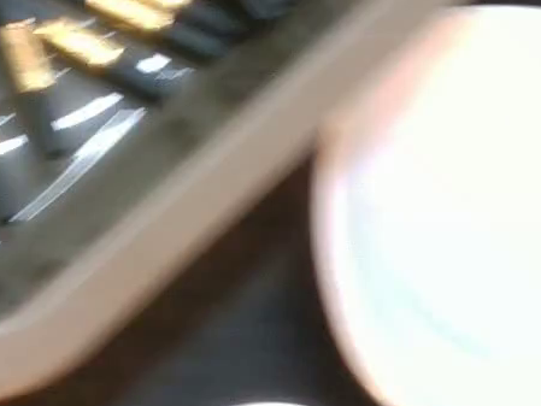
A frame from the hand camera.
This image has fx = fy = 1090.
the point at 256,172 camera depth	21 centimetres
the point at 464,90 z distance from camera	31 centimetres
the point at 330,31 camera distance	24 centimetres
